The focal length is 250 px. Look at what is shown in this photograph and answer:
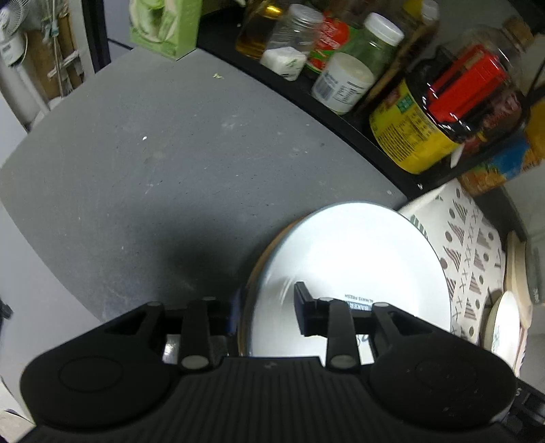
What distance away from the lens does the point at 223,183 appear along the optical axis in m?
0.22

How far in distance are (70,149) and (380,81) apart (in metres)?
0.33

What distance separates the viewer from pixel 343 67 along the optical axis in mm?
220

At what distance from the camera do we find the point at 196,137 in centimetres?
22.1

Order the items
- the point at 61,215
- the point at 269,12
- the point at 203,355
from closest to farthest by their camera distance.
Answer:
the point at 203,355, the point at 61,215, the point at 269,12

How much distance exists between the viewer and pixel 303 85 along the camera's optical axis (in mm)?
273

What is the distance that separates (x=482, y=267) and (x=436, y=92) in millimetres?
299

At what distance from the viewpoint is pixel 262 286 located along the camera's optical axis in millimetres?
151

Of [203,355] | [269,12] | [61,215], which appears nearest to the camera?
[203,355]

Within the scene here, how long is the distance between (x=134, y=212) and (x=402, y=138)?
0.866 ft

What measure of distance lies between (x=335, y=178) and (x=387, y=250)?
3.66 inches

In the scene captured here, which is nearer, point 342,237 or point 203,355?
point 203,355

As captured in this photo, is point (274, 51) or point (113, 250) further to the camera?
point (274, 51)

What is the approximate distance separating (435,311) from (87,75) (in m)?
1.37

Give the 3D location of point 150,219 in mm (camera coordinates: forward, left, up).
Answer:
(189, 95, 5)

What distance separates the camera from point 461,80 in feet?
0.47

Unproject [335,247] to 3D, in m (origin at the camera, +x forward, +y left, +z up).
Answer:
(0.190, -0.051, -0.016)

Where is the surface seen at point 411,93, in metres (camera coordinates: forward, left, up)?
(0.196, -0.141, 0.130)

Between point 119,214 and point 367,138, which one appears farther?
point 367,138

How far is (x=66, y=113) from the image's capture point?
0.19 meters

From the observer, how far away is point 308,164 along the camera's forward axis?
0.25 m

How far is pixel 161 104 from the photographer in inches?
8.68

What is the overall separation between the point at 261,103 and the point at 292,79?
0.06 m
